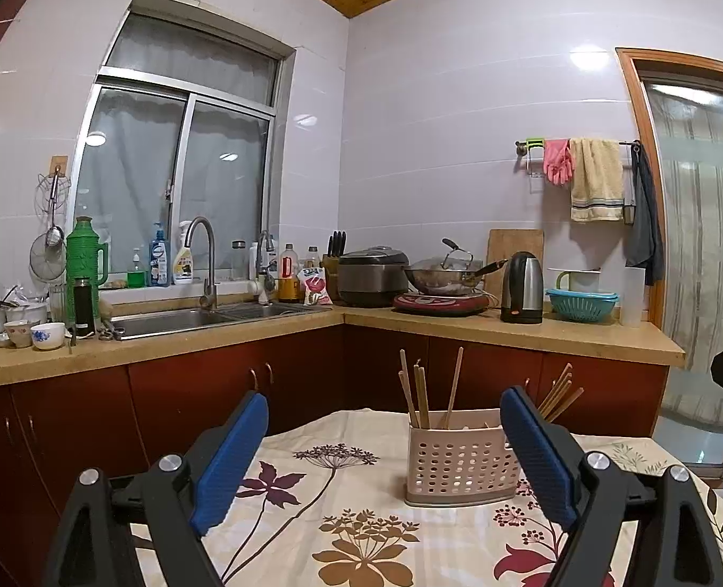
What's the depth of the spot at pixel (316, 452) in this frame? -> About 62 cm
How far into the scene is the spot at pixel (441, 184), counting from the camera? -> About 156 cm
Which one is deeper in the image, the spot at pixel (275, 278) or the spot at pixel (578, 144)? -> The spot at pixel (275, 278)
What's the depth of the spot at pixel (379, 460) in this frame? -> About 58 cm
depth of the spot at pixel (234, 258) -> About 158 cm
Find the distance between the spot at pixel (316, 452) and the spot at pixel (234, 258). -> About 123 cm
At what distance from the camera does the spot at pixel (237, 87) appear? -> About 157 cm
